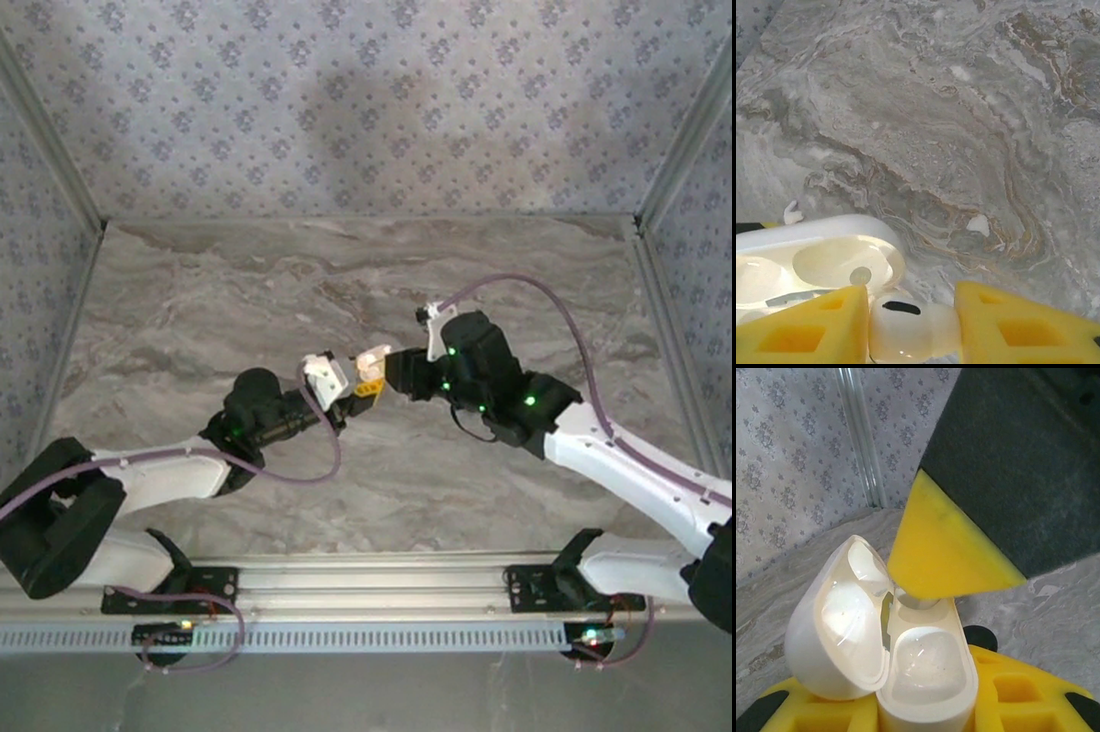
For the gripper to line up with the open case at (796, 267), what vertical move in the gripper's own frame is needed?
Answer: 0.4 cm up
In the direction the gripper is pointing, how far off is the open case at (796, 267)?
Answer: 0.9 cm
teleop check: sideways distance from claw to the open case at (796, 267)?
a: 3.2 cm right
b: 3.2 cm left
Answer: b: 3.2 cm left
